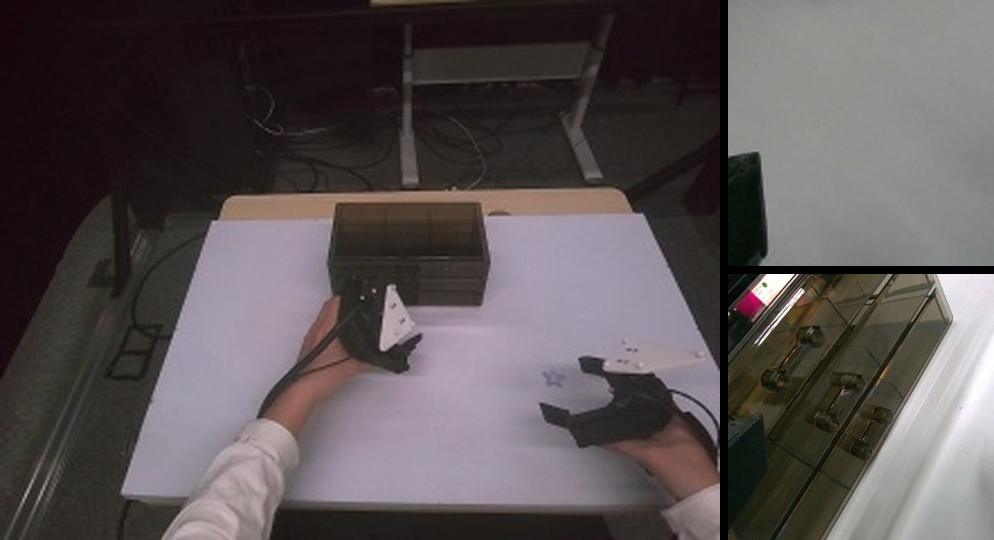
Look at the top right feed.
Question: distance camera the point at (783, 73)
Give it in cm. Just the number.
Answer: 21.6

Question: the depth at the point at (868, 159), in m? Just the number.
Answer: 0.175

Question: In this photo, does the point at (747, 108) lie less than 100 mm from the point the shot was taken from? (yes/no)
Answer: No.

